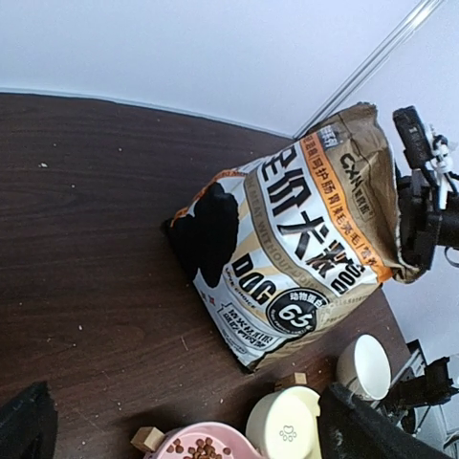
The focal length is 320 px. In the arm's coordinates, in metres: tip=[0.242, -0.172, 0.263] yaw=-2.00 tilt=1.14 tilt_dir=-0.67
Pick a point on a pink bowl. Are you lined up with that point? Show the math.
Pink bowl: at (226, 437)
Where the gripper would land, going straight down: (68, 428)
Gap right in the image ≈ 0.165 m
Gap up in the image ≈ 0.001 m
Image right, in the arm's axes = (cos(yaw), sin(yaw)) = (cos(-2.00), sin(-2.00)) = (-0.416, -0.909)
Image up, in the arm's axes = (-sin(yaw), cos(yaw)) = (0.909, -0.416)
Move = gap right * image right + gap up * image up = 0.165 * (-0.416, -0.909) + 0.001 * (0.909, -0.416) = (-0.068, -0.150) m
Target = tip + move = (0.242, -0.172) + (-0.068, -0.150) = (0.174, -0.322) m
Distance to move = sqrt((-0.068)^2 + (-0.150)^2) = 0.165 m
Lined up (within 0.02 m)? 0.165 >= 0.02, so no
